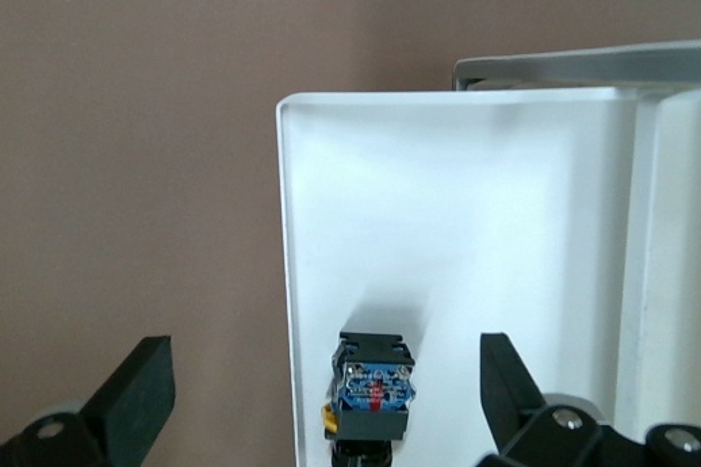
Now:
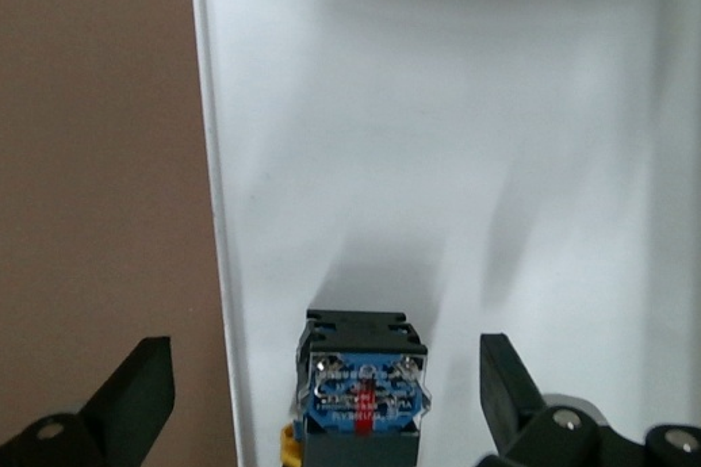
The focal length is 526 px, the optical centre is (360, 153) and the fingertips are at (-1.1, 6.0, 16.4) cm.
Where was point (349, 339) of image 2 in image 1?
[367, 353]
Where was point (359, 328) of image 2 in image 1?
[373, 346]
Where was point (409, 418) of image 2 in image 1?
[402, 402]
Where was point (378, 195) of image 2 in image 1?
[388, 262]
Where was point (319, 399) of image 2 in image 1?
[349, 390]
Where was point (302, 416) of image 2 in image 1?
[337, 399]
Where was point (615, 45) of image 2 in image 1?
[546, 168]
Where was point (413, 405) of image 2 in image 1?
[405, 394]
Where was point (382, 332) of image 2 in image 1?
[387, 349]
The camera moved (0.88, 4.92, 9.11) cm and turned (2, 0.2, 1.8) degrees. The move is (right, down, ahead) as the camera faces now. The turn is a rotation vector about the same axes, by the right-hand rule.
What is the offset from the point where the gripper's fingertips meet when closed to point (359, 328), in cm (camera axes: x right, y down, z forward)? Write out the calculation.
Same point in image 1: (373, 346)
Lens distortion: small
Corrected for the turn = (373, 346) rotated by (-2, -0.2, -1.8) degrees = (378, 367)
Shift in y = 367 - 328 = 39 px
Pixels from centre = 367 - 153 = 214 px
Depth = (focal length * move down - pixels from centre * move ahead) / shift = (526 * 4.92 - 214 * 9.11) / 39 = (2587.92 - 1949.54) / 39 = 638.38 / 39 = 16.4 cm
Right of the camera = (x - centre x) * depth / focal length = (359 - 360) * 16.4 / 526 = 0.0 cm
Down from the camera = (y - centre y) * depth / focal length = (328 - 153) * 16.4 / 526 = 5.5 cm
Offset = (right, down, depth) - fingertips = (0.0, 5.5, 16.4) - (-1.1, 6.0, 16.4) = (1.1, -0.5, 0.0) cm
Is that point where the fingertips would close? yes
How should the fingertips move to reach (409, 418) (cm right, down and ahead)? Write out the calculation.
Same point in image 1: (402, 402)
Lens distortion: small
Corrected for the turn = (402, 402) rotated by (-2, -0.2, -1.8) degrees = (409, 423)
Shift in y = 423 - 418 = 5 px, too small to triangulate
Depth by eye: about 14.6 cm
Right of the camera = (x - centre x) * depth / focal length = (409 - 360) * 14.6 / 526 = 1.4 cm
Down from the camera = (y - centre y) * depth / focal length = (418 - 153) * 14.6 / 526 = 7.4 cm
Offset = (right, down, depth) - fingertips = (1.4, 7.4, 14.6) - (-1.1, 6.0, 16.4) = (2.5, 1.4, -1.8) cm
Is that point where the fingertips would close? maybe
